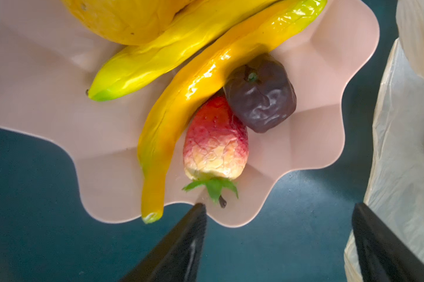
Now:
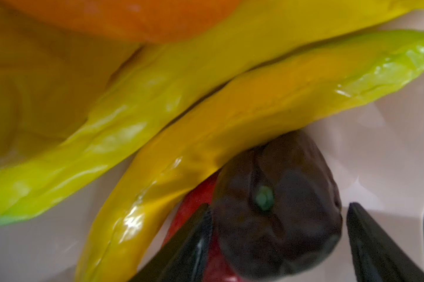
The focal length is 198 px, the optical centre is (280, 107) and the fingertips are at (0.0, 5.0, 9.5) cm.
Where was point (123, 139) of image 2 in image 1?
[176, 54]
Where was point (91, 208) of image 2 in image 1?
[142, 113]
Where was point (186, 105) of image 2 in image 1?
[207, 40]
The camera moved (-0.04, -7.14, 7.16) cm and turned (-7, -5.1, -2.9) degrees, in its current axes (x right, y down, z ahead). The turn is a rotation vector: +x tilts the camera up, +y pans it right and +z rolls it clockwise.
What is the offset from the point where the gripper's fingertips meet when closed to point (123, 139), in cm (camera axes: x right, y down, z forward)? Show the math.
Same point in image 1: (176, 54)
Lens distortion: small
With the camera's turn undone = (176, 54) rotated by (7, 5.1, 2.9) degrees = (197, 25)
Parallax in y = 25 - 139 = -114 px
Pixels from centre = 25 - 107 = -82 px
Depth = (focal length * move down - pixels from centre * move ahead) / parallax = (198 * (-7.14) - (-82) * 7.16) / (-114) = (-1413.72 - (-587.12)) / (-114) = -826.6 / (-114) = 7.3 cm
Right of the camera = (x - centre x) * depth / focal length = (123 - 280) * 7.3 / 198 = -5.8 cm
Down from the camera = (y - centre y) * depth / focal length = (139 - 107) * 7.3 / 198 = 1.2 cm
Offset = (right, down, depth) - fingertips = (-5.8, 1.2, 7.3) - (0.0, 5.0, 9.5) = (-5.8, -3.8, -2.2) cm
If I closed now, would that point be between the fingertips? no
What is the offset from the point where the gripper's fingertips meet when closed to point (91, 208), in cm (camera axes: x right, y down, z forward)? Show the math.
Same point in image 1: (142, 113)
Lens distortion: small
With the camera's turn undone = (142, 113) rotated by (7, 5.1, 2.9) degrees = (167, 83)
Parallax in y = 83 - 208 = -125 px
Pixels from centre = 83 - 107 = -24 px
Depth = (focal length * move down - pixels from centre * move ahead) / parallax = (198 * (-7.14) - (-24) * 7.16) / (-125) = (-1413.72 - (-171.84)) / (-125) = -1241.88 / (-125) = 9.9 cm
Right of the camera ≈ -9.5 cm
Down from the camera ≈ 4.8 cm
Offset = (right, down, depth) - fingertips = (-9.5, 4.8, 9.9) - (0.0, 5.0, 9.5) = (-9.5, -0.2, 0.4) cm
If I closed now, would that point be between the fingertips? no
